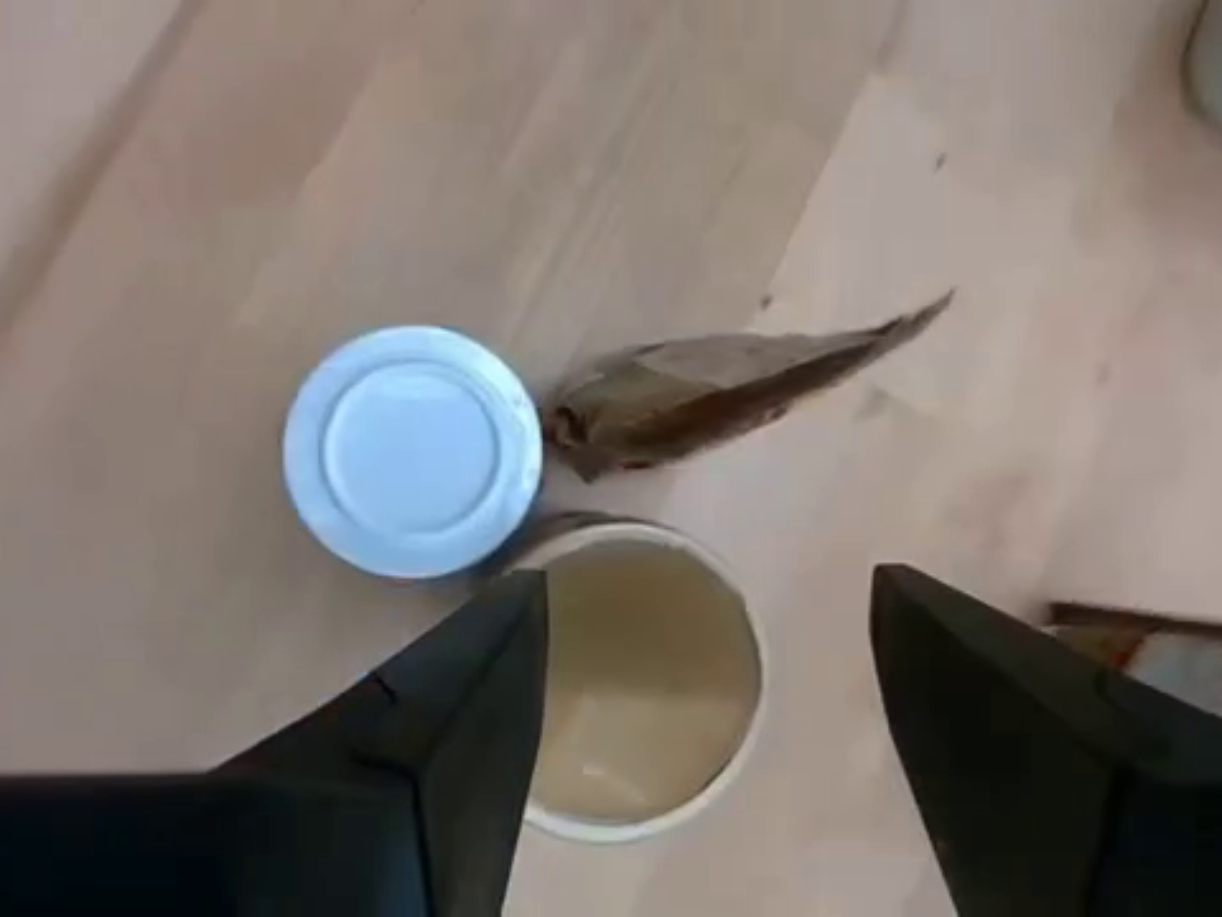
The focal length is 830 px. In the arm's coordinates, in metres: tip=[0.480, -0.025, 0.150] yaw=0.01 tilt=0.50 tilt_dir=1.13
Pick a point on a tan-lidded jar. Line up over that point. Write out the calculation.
Tan-lidded jar: pixel (630, 668)
Spot straight below the gripper: (634, 582)
Error right in the picture ≈ 0.000 m
Error up in the picture ≈ -0.016 m
Picture right, in the arm's axes = (cos(yaw), sin(yaw)) = (cos(0.01), sin(0.01)) = (1.000, 0.010)
Picture up, in the arm's axes = (-sin(yaw), cos(yaw)) = (-0.010, 1.000)
Move = error right × picture right + error up × picture up = 0.000 × (1.000, 0.010) + (-0.016) × (-0.010, 1.000) = (0.000, -0.016) m
Goal = tip + move = (0.480, -0.025) + (0.000, -0.016) = (0.480, -0.041) m
Length of the move = √(0.000² + (-0.016)²) = 0.016 m
Lined up before the move (within 0.02 m)? 0.016 < 0.02, so yes
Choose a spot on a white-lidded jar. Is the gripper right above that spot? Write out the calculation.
White-lidded jar: pixel (413, 452)
Spot straight below the gripper: (634, 582)
Error right in the picture ≈ -0.040 m
Error up in the picture ≈ 0.023 m
Picture right, in the arm's axes = (cos(yaw), sin(yaw)) = (cos(0.01), sin(0.01)) = (1.000, 0.010)
Picture up, in the arm's axes = (-sin(yaw), cos(yaw)) = (-0.010, 1.000)
Move = error right × picture right + error up × picture up = -0.040 × (1.000, 0.010) + 0.023 × (-0.010, 1.000) = (-0.040, 0.023) m
Goal = tip + move = (0.480, -0.025) + (-0.040, 0.023) = (0.440, -0.002) m
Length of the move = √((-0.040)² + 0.023²) = 0.046 m
Lined up (within 0.02 m)? 0.046 ≥ 0.02, so no
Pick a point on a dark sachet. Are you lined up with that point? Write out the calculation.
Dark sachet: pixel (739, 383)
Spot straight below the gripper: (634, 582)
Error right in the picture ≈ 0.021 m
Error up in the picture ≈ 0.039 m
Picture right, in the arm's axes = (cos(yaw), sin(yaw)) = (cos(0.01), sin(0.01)) = (1.000, 0.010)
Picture up, in the arm's axes = (-sin(yaw), cos(yaw)) = (-0.010, 1.000)
Move = error right × picture right + error up × picture up = 0.021 × (1.000, 0.010) + 0.039 × (-0.010, 1.000) = (0.021, 0.039) m
Goal = tip + move = (0.480, -0.025) + (0.021, 0.039) = (0.501, 0.014) m
Length of the move = √(0.021² + 0.039²) = 0.044 m
Lined up (within 0.02 m)? 0.044 ≥ 0.02, so no
